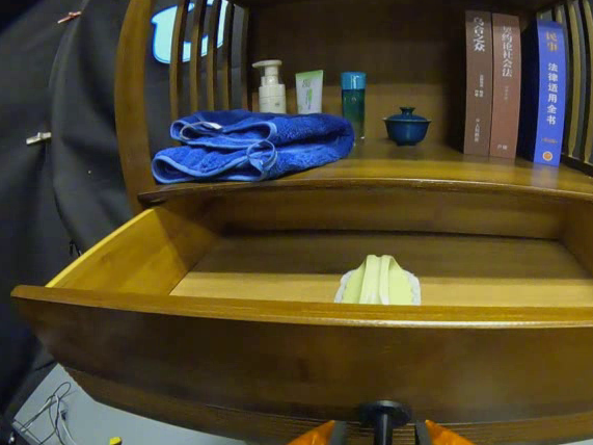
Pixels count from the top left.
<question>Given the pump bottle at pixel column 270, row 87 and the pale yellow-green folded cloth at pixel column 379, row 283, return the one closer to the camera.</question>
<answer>The pale yellow-green folded cloth.</answer>
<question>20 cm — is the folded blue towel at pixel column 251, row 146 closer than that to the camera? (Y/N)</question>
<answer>N.</answer>
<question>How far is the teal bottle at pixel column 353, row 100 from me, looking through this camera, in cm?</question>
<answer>50.2 cm.</answer>
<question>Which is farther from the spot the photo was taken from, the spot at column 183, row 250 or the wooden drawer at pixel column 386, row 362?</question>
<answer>The spot at column 183, row 250.</answer>
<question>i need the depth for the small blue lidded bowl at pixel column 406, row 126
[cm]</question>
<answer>46.2 cm.</answer>
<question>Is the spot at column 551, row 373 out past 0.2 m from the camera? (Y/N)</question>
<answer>N.</answer>
